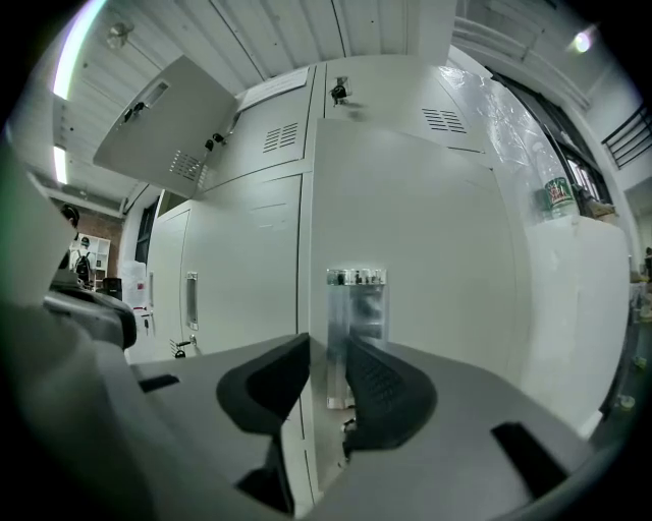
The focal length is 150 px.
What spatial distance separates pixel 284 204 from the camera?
0.21 m

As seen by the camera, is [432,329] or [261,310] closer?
[432,329]

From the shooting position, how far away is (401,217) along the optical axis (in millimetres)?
123

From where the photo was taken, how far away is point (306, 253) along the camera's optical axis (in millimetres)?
193

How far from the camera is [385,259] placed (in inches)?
4.63

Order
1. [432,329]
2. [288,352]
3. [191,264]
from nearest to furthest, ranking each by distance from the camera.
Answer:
[288,352] < [432,329] < [191,264]

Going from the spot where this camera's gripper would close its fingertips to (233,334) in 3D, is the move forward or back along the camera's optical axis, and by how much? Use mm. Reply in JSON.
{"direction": "forward", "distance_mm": 99}

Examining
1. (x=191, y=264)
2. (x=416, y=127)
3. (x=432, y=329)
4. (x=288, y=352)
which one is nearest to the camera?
(x=288, y=352)

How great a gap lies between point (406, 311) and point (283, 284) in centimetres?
14.7

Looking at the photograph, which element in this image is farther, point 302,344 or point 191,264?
point 191,264

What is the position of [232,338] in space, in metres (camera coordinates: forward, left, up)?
(0.205, 0.152, -0.123)

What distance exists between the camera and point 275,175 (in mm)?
222

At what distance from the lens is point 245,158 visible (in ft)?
0.82

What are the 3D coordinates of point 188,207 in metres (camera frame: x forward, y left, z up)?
(0.281, 0.333, 0.128)

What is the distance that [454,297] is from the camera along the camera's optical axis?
119 millimetres

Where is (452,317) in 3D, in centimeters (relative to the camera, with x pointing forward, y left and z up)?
(11.7, -11.6, -5.4)

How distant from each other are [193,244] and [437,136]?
0.48m

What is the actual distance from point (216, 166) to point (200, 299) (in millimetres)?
293

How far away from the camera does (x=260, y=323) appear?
197mm

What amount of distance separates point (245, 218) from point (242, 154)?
0.16 meters

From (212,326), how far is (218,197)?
0.24 metres

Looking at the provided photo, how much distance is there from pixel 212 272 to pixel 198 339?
0.14 m

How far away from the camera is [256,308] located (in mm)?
201

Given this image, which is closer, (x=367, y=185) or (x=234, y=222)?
(x=367, y=185)

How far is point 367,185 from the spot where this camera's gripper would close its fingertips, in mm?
126

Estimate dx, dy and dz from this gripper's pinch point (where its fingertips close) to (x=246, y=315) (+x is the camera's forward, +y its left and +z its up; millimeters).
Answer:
(97, 115, -28)

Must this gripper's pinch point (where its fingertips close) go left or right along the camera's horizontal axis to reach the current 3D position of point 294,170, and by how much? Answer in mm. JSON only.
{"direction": "left", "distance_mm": 46}
